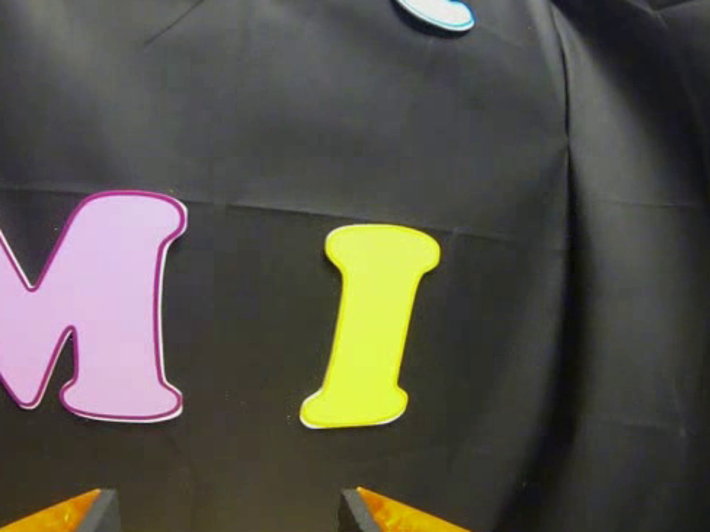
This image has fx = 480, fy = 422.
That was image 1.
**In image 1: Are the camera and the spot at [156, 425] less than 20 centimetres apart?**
no

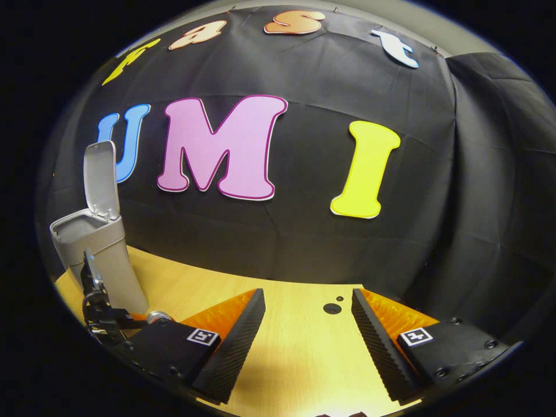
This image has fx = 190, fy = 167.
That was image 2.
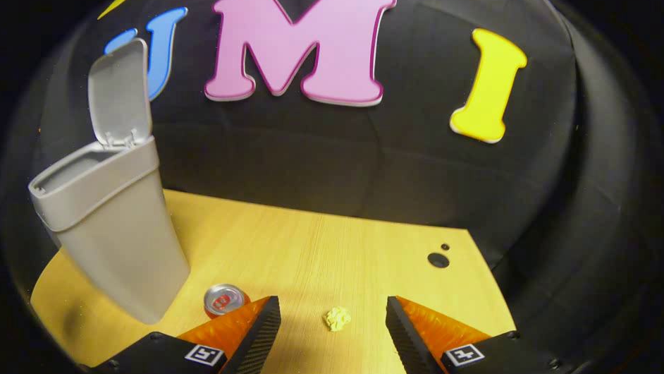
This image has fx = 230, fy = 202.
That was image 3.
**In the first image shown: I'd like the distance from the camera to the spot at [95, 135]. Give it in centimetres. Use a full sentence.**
The camera depth at the spot at [95, 135] is 43.0 centimetres.

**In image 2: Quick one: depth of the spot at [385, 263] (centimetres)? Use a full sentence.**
The distance between the camera and the spot at [385, 263] comes out to 55.5 centimetres.

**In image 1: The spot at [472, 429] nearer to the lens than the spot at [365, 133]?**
no

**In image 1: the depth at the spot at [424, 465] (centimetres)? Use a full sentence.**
Looking through the camera, the spot at [424, 465] is about 67.1 centimetres away.

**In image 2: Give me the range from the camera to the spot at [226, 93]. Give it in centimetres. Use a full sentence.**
The distance between the camera and the spot at [226, 93] comes out to 37.6 centimetres.

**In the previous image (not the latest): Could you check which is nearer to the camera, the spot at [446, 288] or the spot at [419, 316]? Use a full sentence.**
Checking the spot at [446, 288] against the spot at [419, 316], the one with less depth is the spot at [419, 316].

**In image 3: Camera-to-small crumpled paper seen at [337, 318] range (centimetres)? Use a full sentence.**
Measured from the camera, the small crumpled paper seen at [337, 318] is 29.3 centimetres away.

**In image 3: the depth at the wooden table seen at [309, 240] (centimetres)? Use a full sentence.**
From the lens, the wooden table seen at [309, 240] is about 47.7 centimetres away.

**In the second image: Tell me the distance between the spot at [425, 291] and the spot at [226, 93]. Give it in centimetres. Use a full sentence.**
In the real scene, the spot at [425, 291] and the spot at [226, 93] are separated by 101.0 centimetres, point to point.

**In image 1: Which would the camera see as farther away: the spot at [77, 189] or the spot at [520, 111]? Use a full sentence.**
Comparing the spot at [77, 189] with the spot at [520, 111], the object at greater depth is the spot at [520, 111].

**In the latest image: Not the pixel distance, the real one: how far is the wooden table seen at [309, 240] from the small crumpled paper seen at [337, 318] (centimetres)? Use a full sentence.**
From the wooden table seen at [309, 240] to the small crumpled paper seen at [337, 318] it is 21.6 centimetres.

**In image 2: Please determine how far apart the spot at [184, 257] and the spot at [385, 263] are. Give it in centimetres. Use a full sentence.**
A string stretched from the spot at [184, 257] to the spot at [385, 263] would measure 72.6 centimetres.

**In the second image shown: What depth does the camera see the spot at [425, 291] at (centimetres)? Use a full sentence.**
Seen from the camera, the spot at [425, 291] lies at a depth of 47.8 centimetres.

